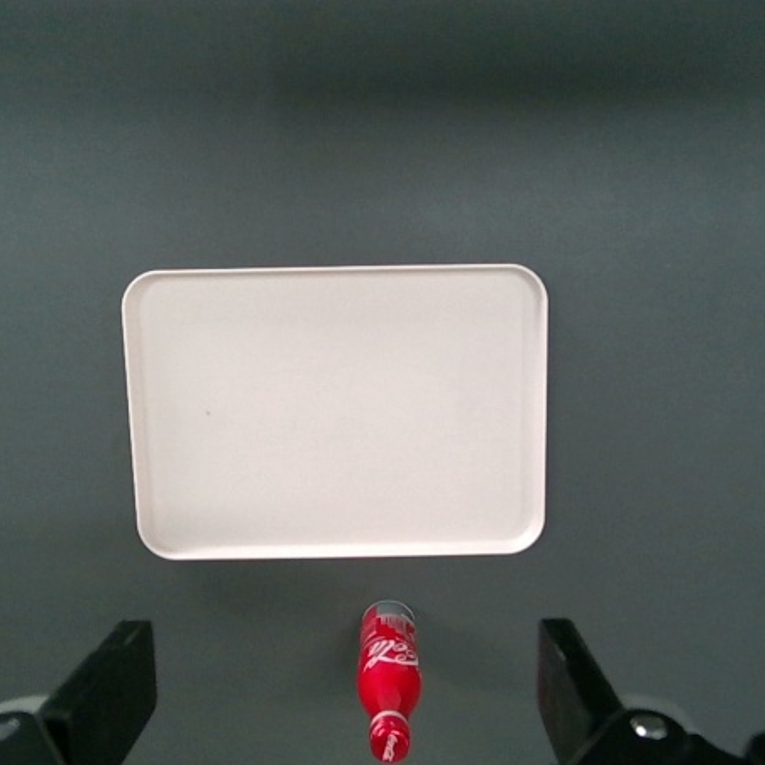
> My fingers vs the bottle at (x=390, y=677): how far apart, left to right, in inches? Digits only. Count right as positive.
0.6
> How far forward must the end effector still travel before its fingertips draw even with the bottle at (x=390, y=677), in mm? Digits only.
332
